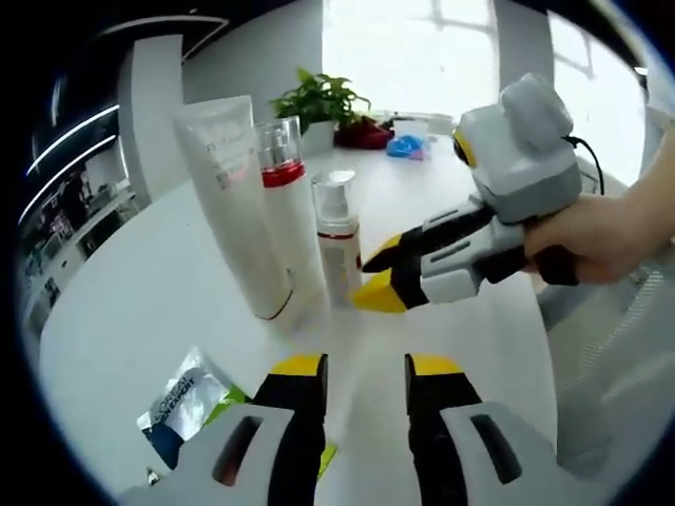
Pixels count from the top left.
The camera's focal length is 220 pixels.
How wide is the white bottle located at (335, 213), so I know how far to open the claw, in mm? Use a full sentence. Answer: In reality, the white bottle located at (335, 213) is 28 mm wide.
I'd like to know the distance between the white bottle located at (335, 213) and the potted plant located at (322, 100). [mm] Use a full sentence. Answer: The distance of the white bottle located at (335, 213) from the potted plant located at (322, 100) is about 740 mm.
Which sits closer to the camera, the white bottle located at (335, 213) or the potted plant, in this frame? Use a full sentence. Answer: The white bottle located at (335, 213) and the potted plant differ in depth, and the closer of them is the white bottle.
